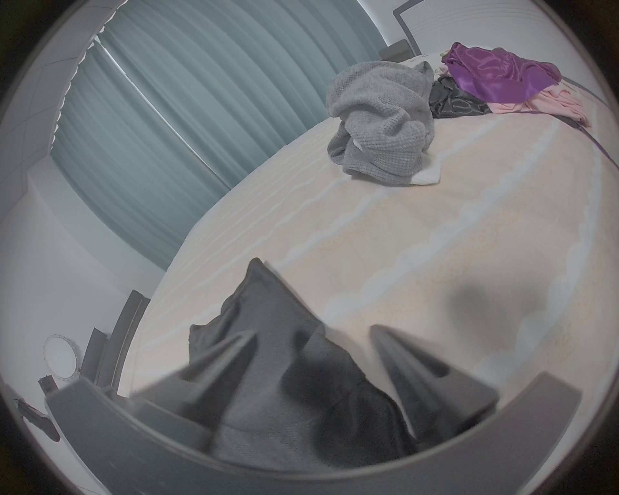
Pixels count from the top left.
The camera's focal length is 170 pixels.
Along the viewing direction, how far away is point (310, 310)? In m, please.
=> About 0.119 m.
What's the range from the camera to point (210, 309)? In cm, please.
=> About 20.8 cm.
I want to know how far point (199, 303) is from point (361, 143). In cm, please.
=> About 32.4 cm.
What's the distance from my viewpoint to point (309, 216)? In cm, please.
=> About 20.0 cm.
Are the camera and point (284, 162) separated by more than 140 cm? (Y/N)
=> N.
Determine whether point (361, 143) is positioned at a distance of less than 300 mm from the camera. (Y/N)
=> Y.
